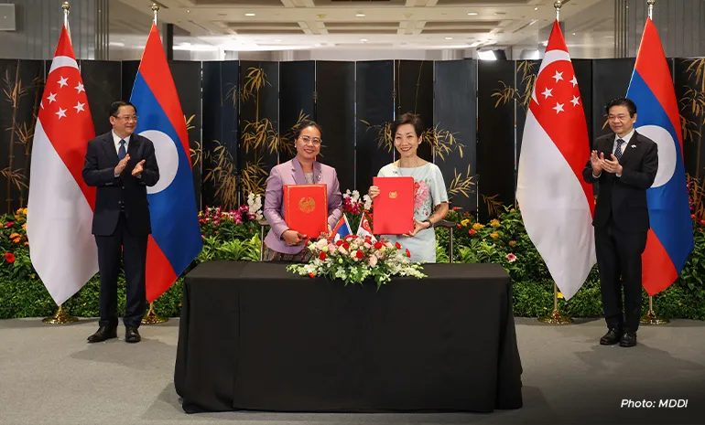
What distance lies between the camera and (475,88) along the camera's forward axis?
22.0 feet

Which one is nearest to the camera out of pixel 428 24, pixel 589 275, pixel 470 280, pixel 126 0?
pixel 470 280

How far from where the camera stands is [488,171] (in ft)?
22.2

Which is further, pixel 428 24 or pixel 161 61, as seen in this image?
pixel 428 24

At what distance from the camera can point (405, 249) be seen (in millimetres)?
4258

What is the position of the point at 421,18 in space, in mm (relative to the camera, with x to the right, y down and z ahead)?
(1159, -3254, 13406)

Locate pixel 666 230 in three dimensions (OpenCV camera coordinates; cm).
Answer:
(214, 12, 545)

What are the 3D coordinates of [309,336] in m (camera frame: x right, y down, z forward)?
(-0.19, 0.55, 3.54)

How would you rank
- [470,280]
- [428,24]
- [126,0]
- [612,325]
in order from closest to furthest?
[470,280]
[612,325]
[126,0]
[428,24]

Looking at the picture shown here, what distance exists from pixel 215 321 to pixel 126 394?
746 millimetres

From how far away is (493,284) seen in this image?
138 inches

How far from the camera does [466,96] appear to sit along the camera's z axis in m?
6.73

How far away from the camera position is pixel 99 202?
16.6 ft

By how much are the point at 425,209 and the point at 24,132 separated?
3.69 meters

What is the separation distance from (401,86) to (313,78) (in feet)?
2.46

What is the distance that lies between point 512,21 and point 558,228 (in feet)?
29.5

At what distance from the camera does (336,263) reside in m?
3.52

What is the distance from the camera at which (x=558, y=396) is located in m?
3.91

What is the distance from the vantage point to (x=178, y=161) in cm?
560

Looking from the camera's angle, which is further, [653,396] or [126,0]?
[126,0]

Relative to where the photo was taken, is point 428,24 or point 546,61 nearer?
point 546,61

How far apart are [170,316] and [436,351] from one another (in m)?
2.98

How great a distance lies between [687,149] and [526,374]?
9.73 feet
